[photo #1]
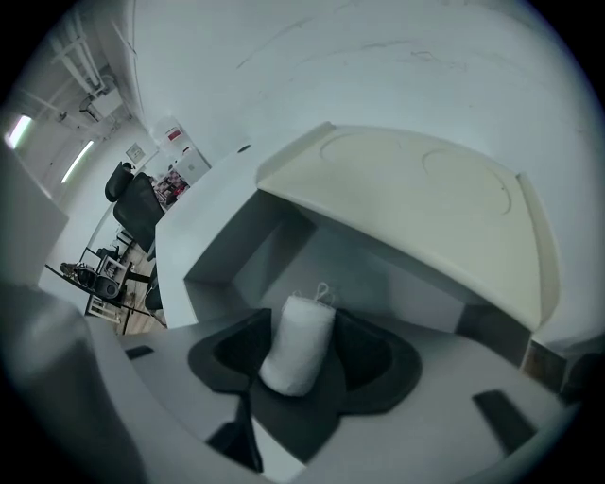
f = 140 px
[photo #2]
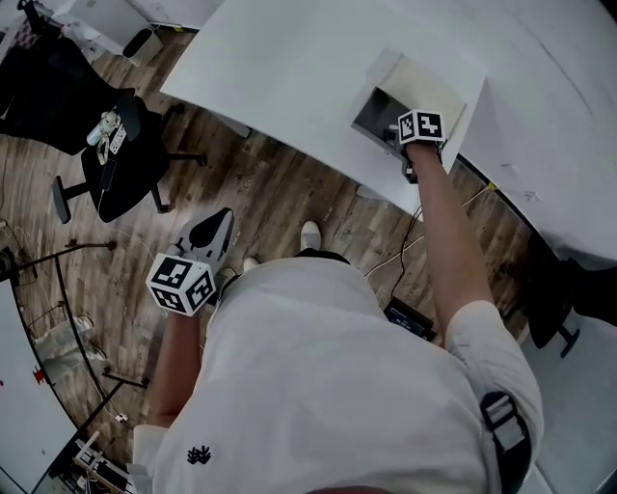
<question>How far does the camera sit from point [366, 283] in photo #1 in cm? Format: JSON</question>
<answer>{"answer_cm": 11.5}</answer>
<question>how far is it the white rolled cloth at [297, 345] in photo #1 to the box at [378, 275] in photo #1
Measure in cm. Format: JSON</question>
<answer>{"answer_cm": 8.7}</answer>
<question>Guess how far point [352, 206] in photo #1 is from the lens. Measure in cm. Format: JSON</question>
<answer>{"answer_cm": 7.2}</answer>
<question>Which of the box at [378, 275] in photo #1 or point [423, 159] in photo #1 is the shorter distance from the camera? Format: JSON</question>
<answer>{"answer": "point [423, 159] in photo #1"}</answer>
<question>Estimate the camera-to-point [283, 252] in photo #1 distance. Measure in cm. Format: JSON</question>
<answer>{"answer_cm": 14.4}</answer>
